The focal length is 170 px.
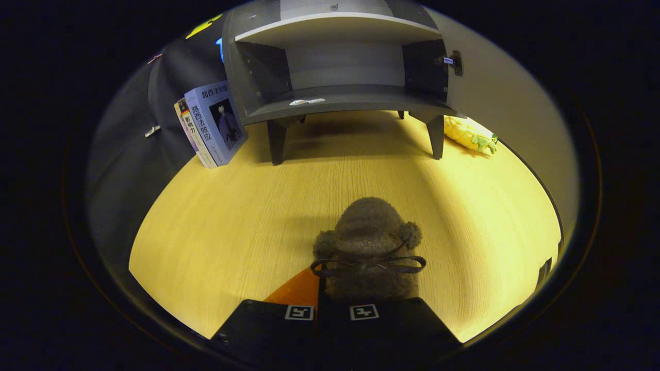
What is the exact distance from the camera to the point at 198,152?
318mm

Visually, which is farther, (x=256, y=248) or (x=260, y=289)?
(x=256, y=248)

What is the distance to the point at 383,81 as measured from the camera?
0.39 m

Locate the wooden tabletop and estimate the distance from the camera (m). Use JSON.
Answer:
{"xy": [216, 221], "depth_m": 0.224}

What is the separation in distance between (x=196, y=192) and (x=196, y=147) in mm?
137

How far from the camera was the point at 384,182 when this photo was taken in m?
0.25

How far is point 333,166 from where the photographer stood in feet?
0.97

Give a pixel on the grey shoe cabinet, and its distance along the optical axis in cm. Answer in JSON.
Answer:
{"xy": [337, 77], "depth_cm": 39.6}

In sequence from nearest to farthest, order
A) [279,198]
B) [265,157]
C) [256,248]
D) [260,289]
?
1. [260,289]
2. [256,248]
3. [279,198]
4. [265,157]

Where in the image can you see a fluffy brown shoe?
(368,232)

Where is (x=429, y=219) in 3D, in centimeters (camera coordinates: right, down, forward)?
(12.7, 4.1, 19.6)

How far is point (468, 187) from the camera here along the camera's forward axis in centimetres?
22.7

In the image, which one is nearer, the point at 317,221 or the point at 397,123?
the point at 317,221

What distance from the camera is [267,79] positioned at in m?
0.27

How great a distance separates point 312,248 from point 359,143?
10.41 inches

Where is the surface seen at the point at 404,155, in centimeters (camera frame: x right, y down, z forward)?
(13.6, -8.2, 30.1)

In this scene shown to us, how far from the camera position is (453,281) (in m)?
0.13

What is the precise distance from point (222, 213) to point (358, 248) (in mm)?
237

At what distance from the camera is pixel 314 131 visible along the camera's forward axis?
0.42m

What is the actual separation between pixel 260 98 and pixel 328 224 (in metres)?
0.29

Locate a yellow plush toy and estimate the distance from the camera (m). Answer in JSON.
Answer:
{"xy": [472, 135], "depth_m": 0.276}
